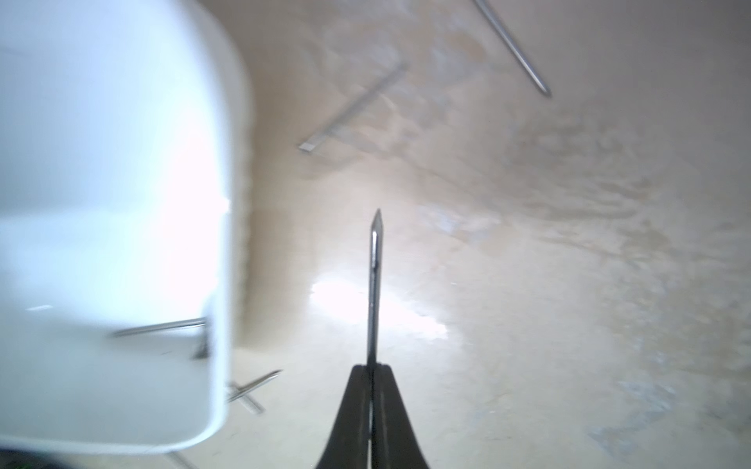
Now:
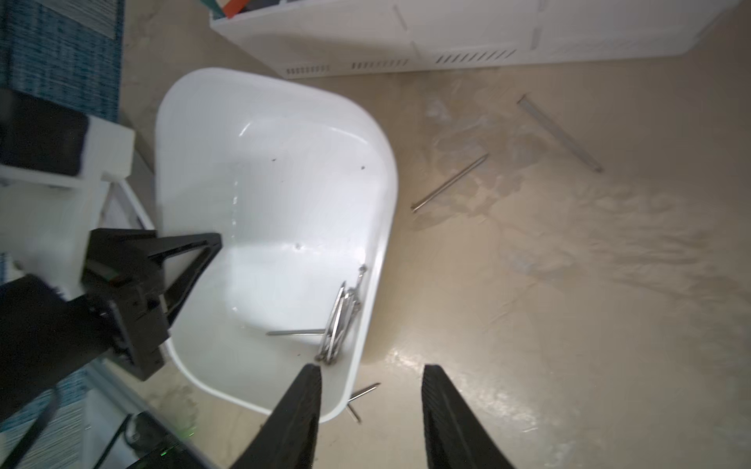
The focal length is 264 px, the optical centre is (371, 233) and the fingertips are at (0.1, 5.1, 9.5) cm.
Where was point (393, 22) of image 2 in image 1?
out of view
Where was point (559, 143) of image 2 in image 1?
[501, 48]
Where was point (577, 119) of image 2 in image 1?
[528, 8]
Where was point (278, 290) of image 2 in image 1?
[100, 274]
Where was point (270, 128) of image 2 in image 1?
out of view
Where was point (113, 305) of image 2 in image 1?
out of view
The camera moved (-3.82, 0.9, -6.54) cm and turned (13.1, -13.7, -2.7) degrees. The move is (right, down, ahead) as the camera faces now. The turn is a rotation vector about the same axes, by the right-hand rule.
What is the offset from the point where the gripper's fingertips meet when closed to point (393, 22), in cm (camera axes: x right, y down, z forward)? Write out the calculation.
In image 1: out of view, so can't triangulate
Depth ≈ 17.7 cm
Right of the camera ≈ 1.5 cm
Down from the camera ≈ -13.2 cm
Offset = (right, down, depth) - fingertips = (1.5, -13.2, 17.7) - (0.1, 5.1, 9.5) = (1.4, -18.3, 8.2) cm
If I closed now, would that point be between the fingertips? no
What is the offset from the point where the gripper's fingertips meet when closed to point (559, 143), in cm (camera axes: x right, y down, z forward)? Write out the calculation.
In image 1: (501, 48)
Lens distortion: small
Corrected for the turn = (501, 48) rotated by (-13.1, 13.7, 2.7) degrees = (575, 114)
Shift in y = 114 - 143 = -29 px
Pixels from centre = 114 - 233 = -119 px
Depth = (focal length · move down - pixels from centre · move ahead) / shift = (264 · 0.9 - (-119) · (-6.54)) / (-29) = (237.6 - 778.26) / (-29) = -540.66 / (-29) = 18.6 cm
Right of the camera ≈ 13.3 cm
Down from the camera ≈ -5.9 cm
Offset = (right, down, depth) - fingertips = (13.3, -5.9, 18.6) - (0.1, 5.1, 9.5) = (13.2, -11.0, 9.1) cm
If I closed now, would that point be between the fingertips? no
